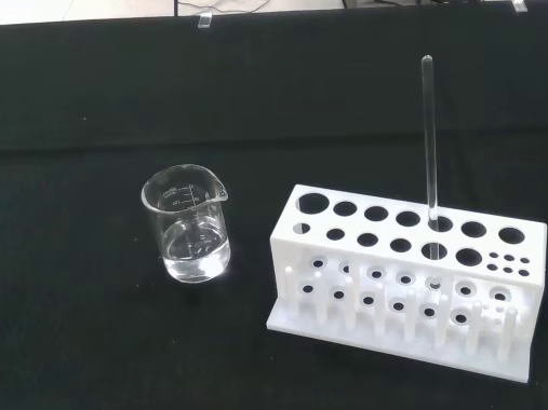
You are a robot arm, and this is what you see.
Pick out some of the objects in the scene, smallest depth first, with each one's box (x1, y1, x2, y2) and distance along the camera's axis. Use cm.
1. glass stirring rod: [422, 55, 439, 260]; 47.5 cm
2. white test tube rack: [267, 186, 547, 382]; 56.2 cm
3. clear glass beaker: [142, 164, 231, 283]; 64.8 cm

